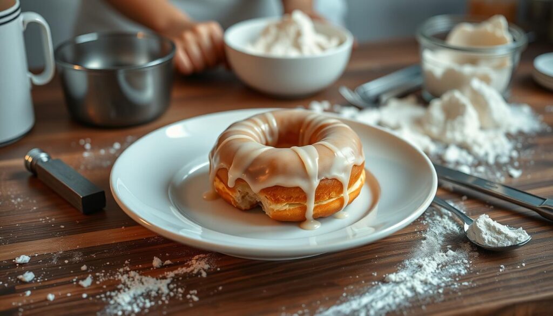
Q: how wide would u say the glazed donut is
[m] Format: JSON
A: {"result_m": 0.108}
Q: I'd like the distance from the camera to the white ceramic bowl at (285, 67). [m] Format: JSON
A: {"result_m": 0.772}
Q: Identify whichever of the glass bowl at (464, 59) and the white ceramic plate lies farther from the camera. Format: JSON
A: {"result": "glass bowl"}
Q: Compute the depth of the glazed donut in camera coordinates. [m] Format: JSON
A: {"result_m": 0.571}
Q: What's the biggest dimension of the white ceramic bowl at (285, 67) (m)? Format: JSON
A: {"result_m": 0.112}
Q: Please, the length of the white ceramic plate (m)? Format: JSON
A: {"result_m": 0.231}
